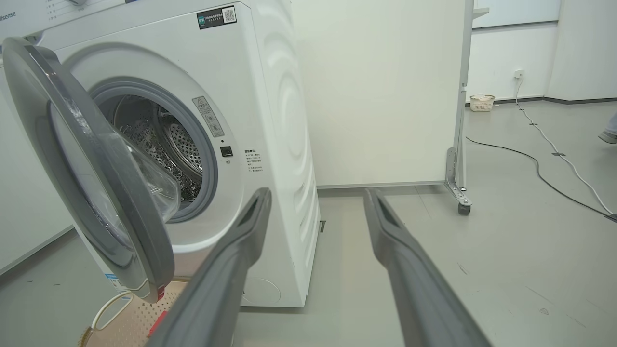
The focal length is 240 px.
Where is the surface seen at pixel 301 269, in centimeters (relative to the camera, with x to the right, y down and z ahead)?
(-1.4, 19.4, 61.2)

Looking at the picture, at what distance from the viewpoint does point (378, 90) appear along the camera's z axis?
2.957 ft

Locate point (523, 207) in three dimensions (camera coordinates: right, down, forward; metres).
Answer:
(0.846, 0.051, 0.890)

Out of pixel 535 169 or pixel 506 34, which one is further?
pixel 506 34

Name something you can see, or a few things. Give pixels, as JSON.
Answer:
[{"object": "steel drum", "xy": [158, 140]}]

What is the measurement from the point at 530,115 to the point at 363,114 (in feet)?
7.296

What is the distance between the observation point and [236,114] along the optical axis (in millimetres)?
422

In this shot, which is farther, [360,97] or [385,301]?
[360,97]

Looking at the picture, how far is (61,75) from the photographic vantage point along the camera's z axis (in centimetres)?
25.3

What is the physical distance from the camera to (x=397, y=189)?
119.5 centimetres

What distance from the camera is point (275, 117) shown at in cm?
49.4

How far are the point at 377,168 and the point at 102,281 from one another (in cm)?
118.3

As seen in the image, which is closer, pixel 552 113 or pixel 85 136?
pixel 85 136

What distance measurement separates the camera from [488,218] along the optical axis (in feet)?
2.848

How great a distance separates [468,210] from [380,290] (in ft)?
1.705

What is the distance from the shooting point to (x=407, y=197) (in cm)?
110.1

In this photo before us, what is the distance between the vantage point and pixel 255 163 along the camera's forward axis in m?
0.456

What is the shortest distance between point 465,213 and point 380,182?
0.356 meters
